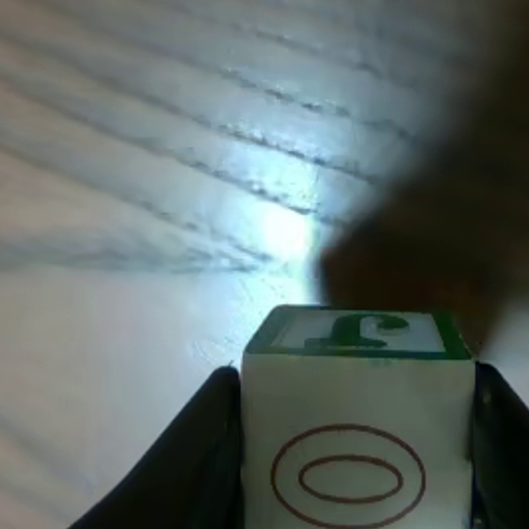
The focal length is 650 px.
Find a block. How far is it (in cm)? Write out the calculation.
Pixel: (358, 376)
Endpoints: (243, 427), (468, 427)
Span in pixels = 468 - 243 = 225 px
Real span ≈ 2.8 cm
Depth = focal length · real span / span in pixels = 650 · 2.8 / 225 = 8.1 cm
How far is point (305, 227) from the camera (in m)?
0.114
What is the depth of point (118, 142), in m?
0.118
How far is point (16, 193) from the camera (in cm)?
12.7
